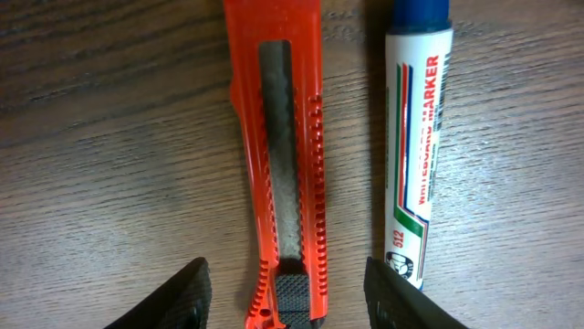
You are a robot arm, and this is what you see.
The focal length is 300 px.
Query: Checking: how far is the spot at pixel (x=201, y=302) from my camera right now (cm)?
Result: 8.6 centimeters.
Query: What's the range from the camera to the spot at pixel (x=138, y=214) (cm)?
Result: 11.5 centimeters.
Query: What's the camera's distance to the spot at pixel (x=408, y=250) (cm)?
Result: 10.3 centimeters.
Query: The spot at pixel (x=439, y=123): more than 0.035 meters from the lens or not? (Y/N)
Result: Y.
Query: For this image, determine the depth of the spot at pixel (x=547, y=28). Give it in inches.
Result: 3.3 inches.
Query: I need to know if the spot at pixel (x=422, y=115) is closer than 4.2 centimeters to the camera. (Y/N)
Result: N.
